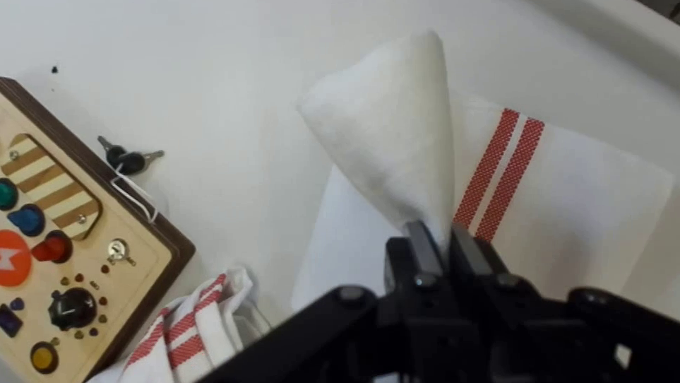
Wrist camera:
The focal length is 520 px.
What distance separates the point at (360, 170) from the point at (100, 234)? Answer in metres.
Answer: 0.229 metres
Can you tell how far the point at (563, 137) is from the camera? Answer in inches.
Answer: 11.4 inches
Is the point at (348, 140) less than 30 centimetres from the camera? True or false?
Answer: true
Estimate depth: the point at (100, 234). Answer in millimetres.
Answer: 338 millimetres
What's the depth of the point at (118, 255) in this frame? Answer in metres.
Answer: 0.334 metres
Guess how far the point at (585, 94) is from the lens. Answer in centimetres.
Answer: 28.9 centimetres
